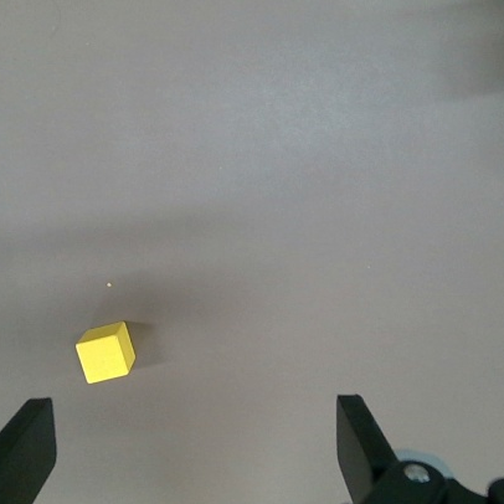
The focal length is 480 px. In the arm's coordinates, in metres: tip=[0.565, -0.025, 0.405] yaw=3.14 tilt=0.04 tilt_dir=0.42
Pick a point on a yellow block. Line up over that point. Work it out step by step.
Yellow block: pixel (102, 353)
Spot straight below the gripper: (226, 236)
Gap right in the image ≈ -0.138 m
Gap up in the image ≈ -0.121 m
Image right, in the arm's axes = (cos(yaw), sin(yaw)) = (cos(3.14), sin(3.14)) = (-1.000, 0.002)
Image up, in the arm's axes = (-sin(yaw), cos(yaw)) = (-0.002, -1.000)
Move = gap right × image right + gap up × image up = -0.138 × (-1.000, 0.002) + (-0.121) × (-0.002, -1.000) = (0.138, 0.121) m
New position = tip + move = (0.565, -0.025) + (0.138, 0.121) = (0.703, 0.096) m
Distance to move = √(0.138² + 0.121²) = 0.184 m
Lined up before the move (within 0.02 m)? 0.184 ≥ 0.02, so no
